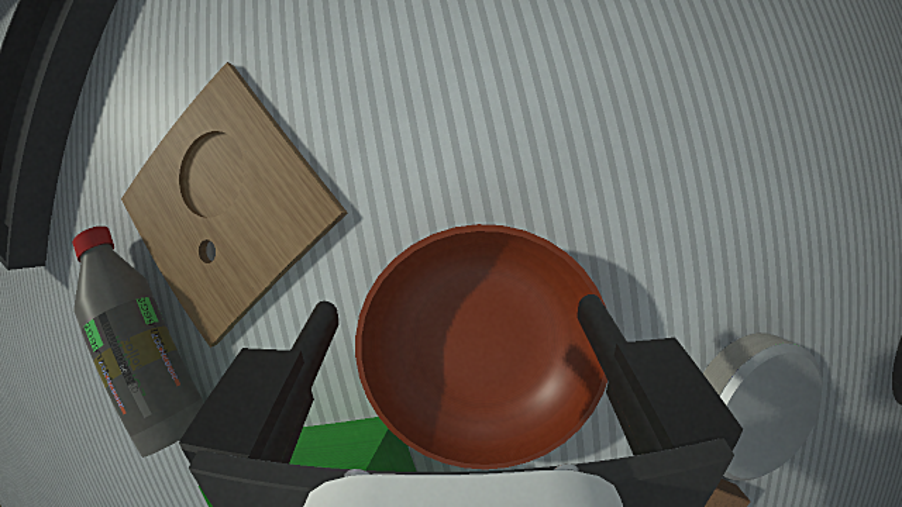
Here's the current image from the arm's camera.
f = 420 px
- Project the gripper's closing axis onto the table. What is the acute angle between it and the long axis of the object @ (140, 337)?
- 64°
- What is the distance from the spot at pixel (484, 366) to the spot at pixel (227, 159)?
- 0.192 metres
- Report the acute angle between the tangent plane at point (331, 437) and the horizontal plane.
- 90°
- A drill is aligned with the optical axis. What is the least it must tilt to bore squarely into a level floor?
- 7°
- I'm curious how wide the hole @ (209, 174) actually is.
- 0.053 metres
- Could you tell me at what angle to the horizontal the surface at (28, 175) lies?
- 90°
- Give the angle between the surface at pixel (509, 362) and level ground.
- 0°
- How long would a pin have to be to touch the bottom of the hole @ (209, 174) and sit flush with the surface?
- 0.005 metres
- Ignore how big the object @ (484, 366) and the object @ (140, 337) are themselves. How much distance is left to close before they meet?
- 0.119 metres
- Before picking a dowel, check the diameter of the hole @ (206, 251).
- 0.014 metres
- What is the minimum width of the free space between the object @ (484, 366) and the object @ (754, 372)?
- 0.066 metres
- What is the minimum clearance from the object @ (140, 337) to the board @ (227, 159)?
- 0.012 metres
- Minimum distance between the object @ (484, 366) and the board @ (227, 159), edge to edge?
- 0.045 metres
